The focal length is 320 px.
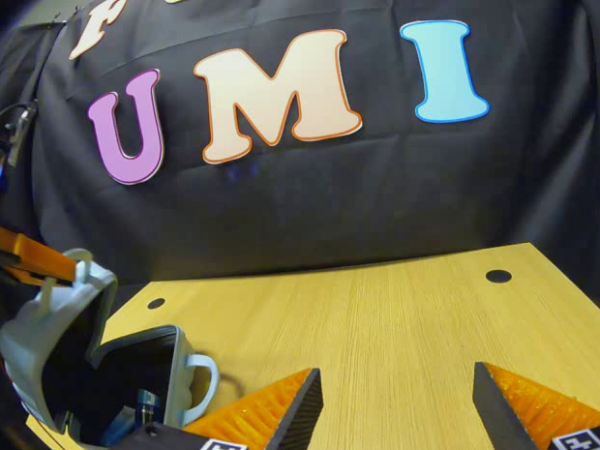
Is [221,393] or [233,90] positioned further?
[233,90]

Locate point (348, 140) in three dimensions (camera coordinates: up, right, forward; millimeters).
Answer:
(213, 100, 666)

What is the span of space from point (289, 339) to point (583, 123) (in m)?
0.927

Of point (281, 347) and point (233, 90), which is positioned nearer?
point (281, 347)

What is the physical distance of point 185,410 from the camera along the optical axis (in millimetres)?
362

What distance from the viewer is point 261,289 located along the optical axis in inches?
29.77

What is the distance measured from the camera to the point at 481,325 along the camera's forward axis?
0.421 metres

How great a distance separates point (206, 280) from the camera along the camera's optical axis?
0.879 m

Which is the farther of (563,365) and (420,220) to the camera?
(420,220)

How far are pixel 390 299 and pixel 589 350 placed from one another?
391 millimetres

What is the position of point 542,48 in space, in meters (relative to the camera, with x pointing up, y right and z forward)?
(0.547, 0.561, 0.494)

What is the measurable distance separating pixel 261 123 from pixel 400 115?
31.6 centimetres

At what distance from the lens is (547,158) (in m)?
0.567

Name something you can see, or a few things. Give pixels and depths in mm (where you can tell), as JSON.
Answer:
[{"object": "tabletop", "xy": [394, 340], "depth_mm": 465}, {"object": "suitcase", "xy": [55, 340]}, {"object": "bottle", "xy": [147, 411]}]

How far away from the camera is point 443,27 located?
0.554 metres

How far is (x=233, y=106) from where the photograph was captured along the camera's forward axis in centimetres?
69.9

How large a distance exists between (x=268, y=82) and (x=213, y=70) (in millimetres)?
169

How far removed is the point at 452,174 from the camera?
25.07 inches
